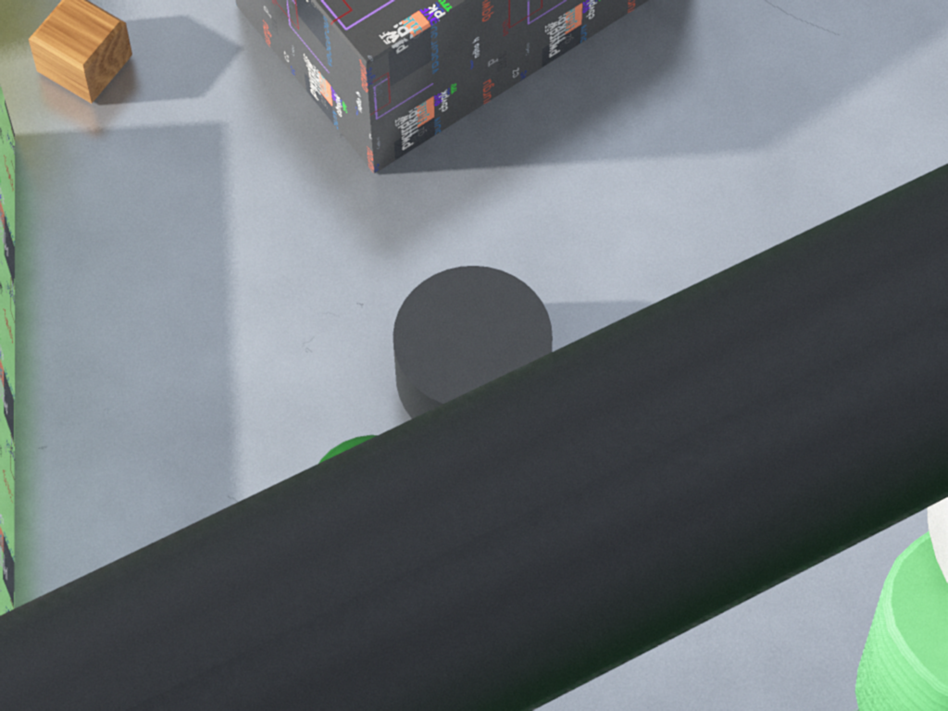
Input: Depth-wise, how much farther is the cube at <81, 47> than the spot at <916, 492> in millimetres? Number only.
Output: 522
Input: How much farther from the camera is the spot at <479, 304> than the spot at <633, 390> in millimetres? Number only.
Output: 491
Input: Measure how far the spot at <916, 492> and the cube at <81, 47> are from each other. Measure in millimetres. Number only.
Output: 566
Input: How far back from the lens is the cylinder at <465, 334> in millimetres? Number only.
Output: 901
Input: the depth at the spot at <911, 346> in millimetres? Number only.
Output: 421
